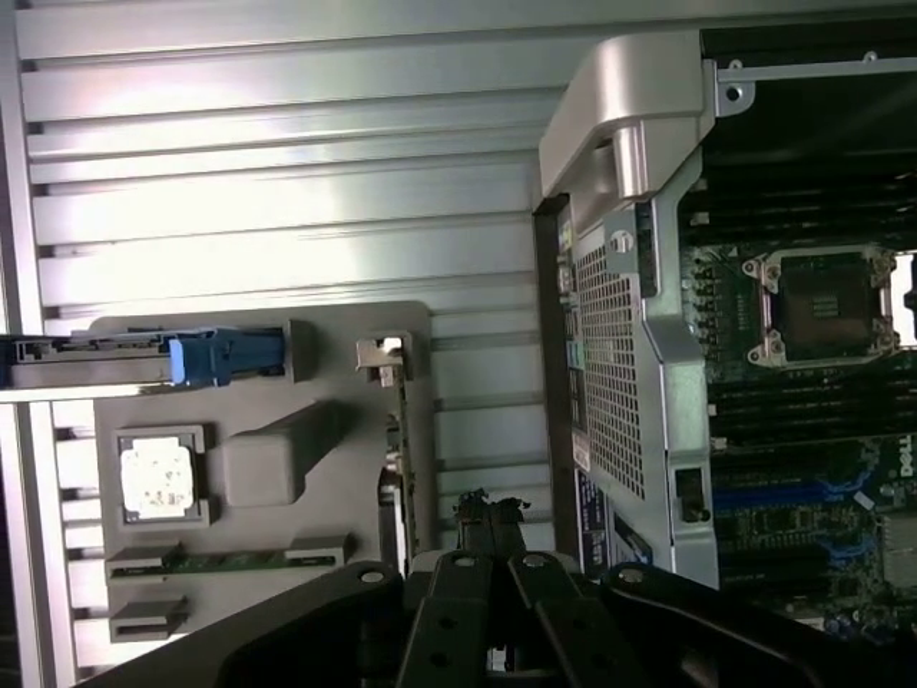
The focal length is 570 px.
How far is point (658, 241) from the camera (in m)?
0.22
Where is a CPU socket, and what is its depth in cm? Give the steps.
Pixel: (826, 297)
Edge pixels: (760, 310), (892, 303)
Span in pixels = sqrt((892 - 760)^2 + (310 - 303)^2) = 132 px
Actual span ≈ 8.3 cm
Distance from the camera = focal length * actual span / span in pixels = 570 * 8.3 / 132 = 35.8 cm
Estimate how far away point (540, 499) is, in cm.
37.4
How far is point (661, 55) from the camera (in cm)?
20.1
